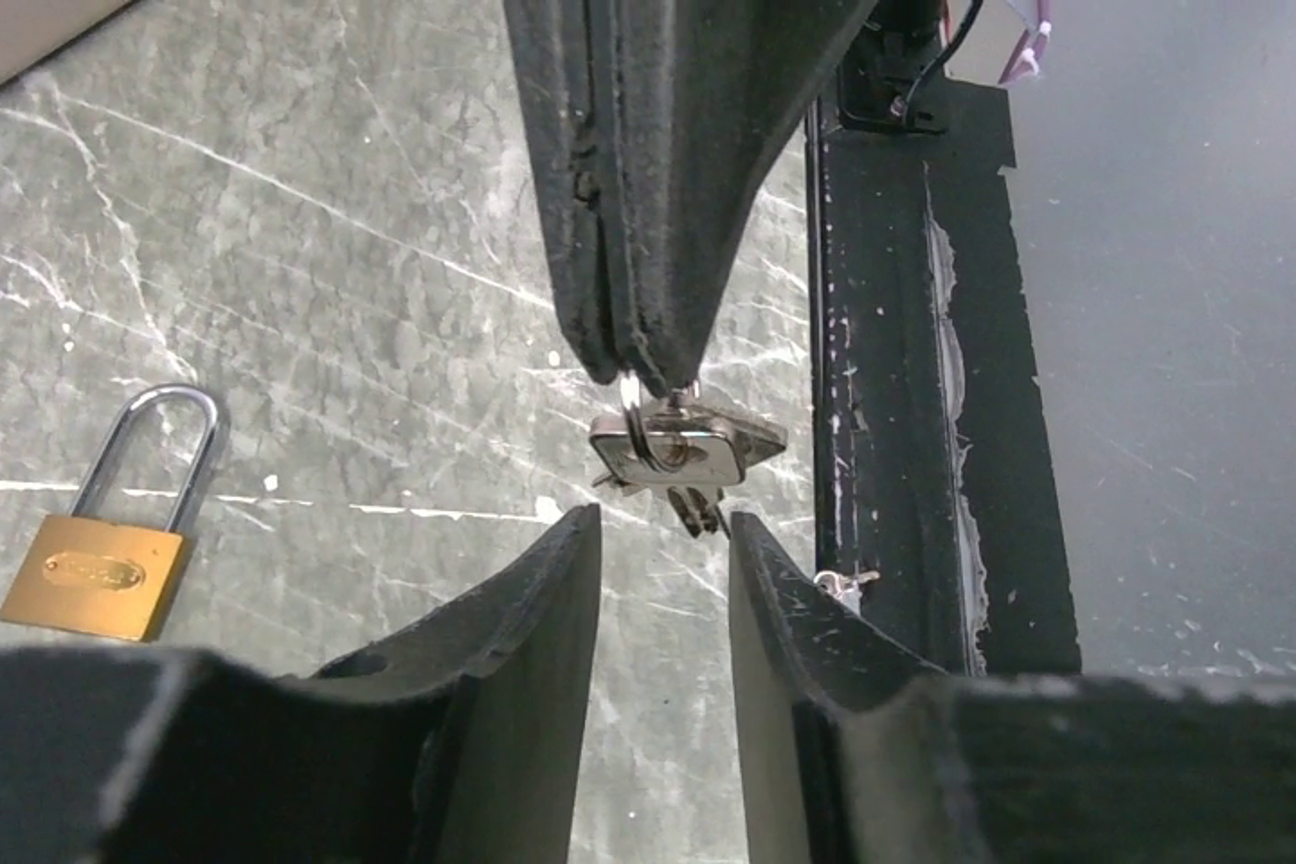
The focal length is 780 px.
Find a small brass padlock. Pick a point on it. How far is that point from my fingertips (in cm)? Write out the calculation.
Where the fingertips would meet: at (666, 528), depth ≈ 14.9 cm
Small brass padlock: at (98, 576), depth ≈ 31.5 cm
Ahead = object depth - fingertip depth = 31.5 - 14.9 = 16.6 cm
Right of the fingertips ≈ -24.0 cm
Down from the fingertips ≈ 4.0 cm
Distance = √(ahead² + right² + down²) = √(16.6² + (-24.0)² + 4.0²) = 29.5 cm
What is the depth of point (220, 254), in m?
0.393
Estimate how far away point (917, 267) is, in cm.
44.4
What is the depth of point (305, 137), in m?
0.427
